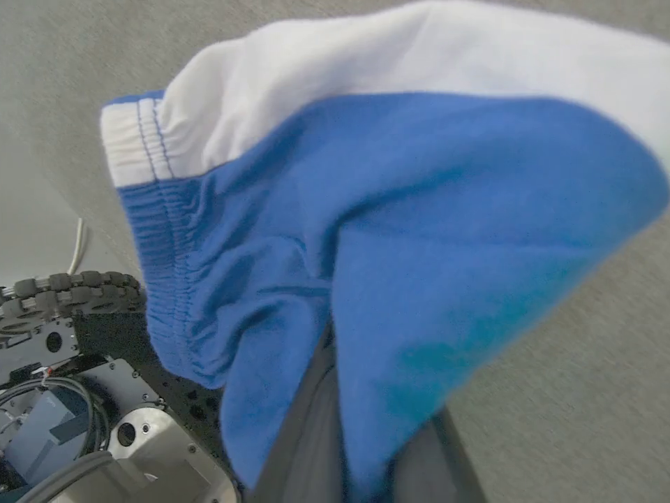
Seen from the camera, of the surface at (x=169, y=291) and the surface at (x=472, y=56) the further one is the surface at (x=169, y=291).
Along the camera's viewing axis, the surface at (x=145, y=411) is 39.8 centimetres out.
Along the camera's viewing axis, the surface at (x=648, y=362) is 11.9 centimetres out.
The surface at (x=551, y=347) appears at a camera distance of 13.0 centimetres.
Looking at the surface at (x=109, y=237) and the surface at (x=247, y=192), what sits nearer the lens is the surface at (x=247, y=192).
